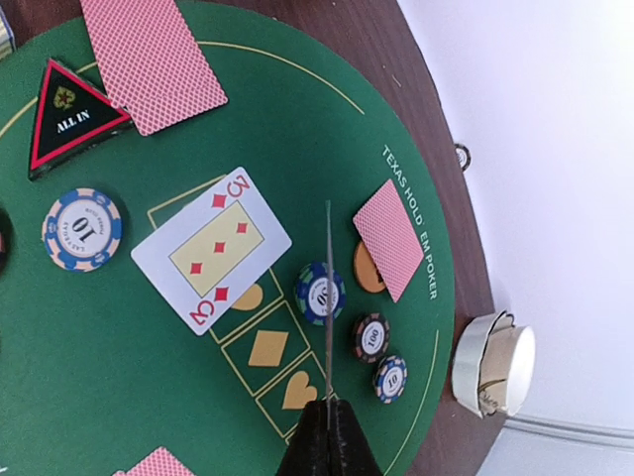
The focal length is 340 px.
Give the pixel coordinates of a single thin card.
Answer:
[329,238]

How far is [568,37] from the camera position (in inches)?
10.26

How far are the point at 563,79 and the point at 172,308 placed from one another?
1.444 ft

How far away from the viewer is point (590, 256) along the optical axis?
353 millimetres

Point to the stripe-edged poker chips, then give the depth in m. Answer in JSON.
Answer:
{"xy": [371, 336], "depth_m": 0.255}

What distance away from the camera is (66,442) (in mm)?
122

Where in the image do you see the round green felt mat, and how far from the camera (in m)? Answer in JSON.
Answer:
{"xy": [297, 119], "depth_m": 0.236}

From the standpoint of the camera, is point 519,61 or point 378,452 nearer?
point 378,452

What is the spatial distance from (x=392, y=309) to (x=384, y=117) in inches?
7.03

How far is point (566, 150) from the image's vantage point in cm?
32.7

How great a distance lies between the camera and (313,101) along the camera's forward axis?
9.69 inches

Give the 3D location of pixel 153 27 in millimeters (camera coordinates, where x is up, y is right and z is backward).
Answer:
(129, -104, -162)

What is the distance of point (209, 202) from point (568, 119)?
0.395m

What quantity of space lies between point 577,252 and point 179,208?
0.469 meters

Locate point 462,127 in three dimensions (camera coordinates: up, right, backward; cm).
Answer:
(14.6, 18.9, -41.2)

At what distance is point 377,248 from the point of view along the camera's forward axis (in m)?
0.277

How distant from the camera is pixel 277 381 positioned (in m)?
0.214

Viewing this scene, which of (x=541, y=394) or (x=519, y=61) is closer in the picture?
(x=519, y=61)

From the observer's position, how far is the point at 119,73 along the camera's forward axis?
0.147m

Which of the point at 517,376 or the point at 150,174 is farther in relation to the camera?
the point at 517,376
